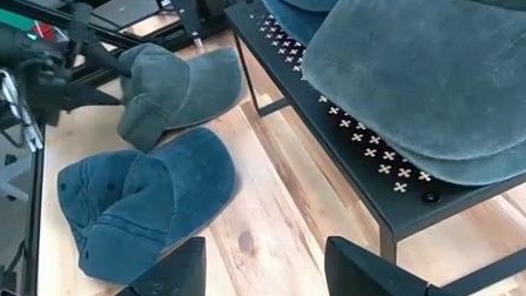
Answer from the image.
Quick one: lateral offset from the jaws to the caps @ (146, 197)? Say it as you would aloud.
Eleven centimetres left
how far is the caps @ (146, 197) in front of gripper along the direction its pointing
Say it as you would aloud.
Twenty-nine centimetres
